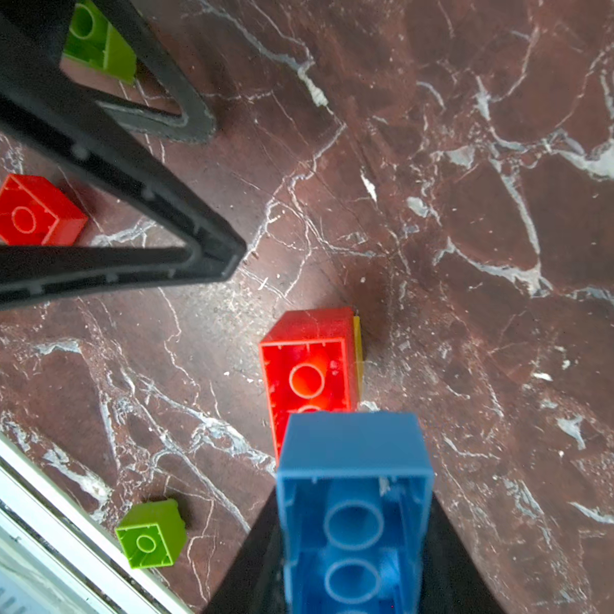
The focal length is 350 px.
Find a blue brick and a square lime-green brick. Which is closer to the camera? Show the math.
Blue brick: pixel (353, 472), depth: about 6.9 cm
Square lime-green brick: pixel (152, 535), depth: about 22.9 cm
Depths: 6.9 < 22.9
Closer to the camera: blue brick
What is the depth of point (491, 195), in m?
0.182
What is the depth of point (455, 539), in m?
0.073
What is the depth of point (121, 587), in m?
0.269
